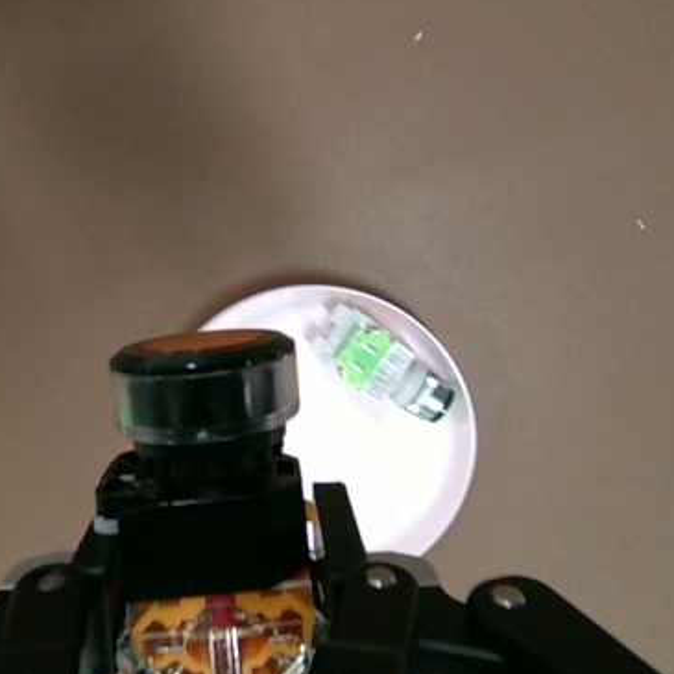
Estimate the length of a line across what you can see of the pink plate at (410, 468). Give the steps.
Actual size ≈ 17.1 cm
Opposite edges: (291, 286), (446, 528)
Size in pixels = √((446 - 291)² + (528 - 286)²) = 287 px
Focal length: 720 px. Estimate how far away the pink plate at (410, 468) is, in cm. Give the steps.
Distance from the camera = focal length · actual size / size in pixels = 720 · 17.1 / 287 = 42.9 cm
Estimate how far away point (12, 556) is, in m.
0.448
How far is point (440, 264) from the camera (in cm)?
41.8
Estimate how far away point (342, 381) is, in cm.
42.4
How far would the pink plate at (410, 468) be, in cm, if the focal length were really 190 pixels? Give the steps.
Distance from the camera = focal length · actual size / size in pixels = 190 · 17.1 / 287 = 11.3 cm
